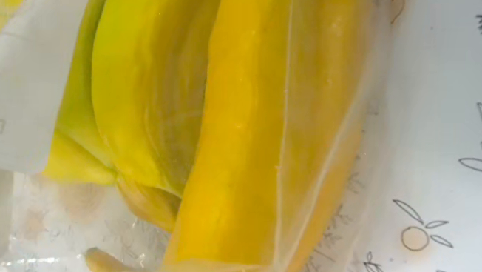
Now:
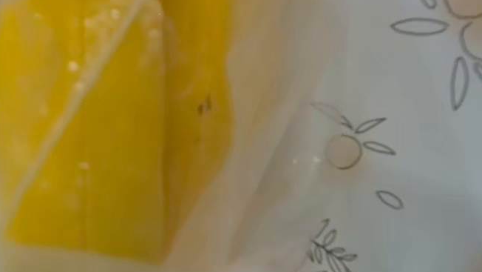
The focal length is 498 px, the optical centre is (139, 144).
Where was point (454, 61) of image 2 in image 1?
out of view
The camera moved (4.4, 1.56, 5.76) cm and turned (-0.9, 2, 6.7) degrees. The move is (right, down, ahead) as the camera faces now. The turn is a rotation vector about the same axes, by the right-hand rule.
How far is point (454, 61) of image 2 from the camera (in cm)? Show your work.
In image 1: out of view, so can't triangulate
Estimated depth ≈ 10.7 cm
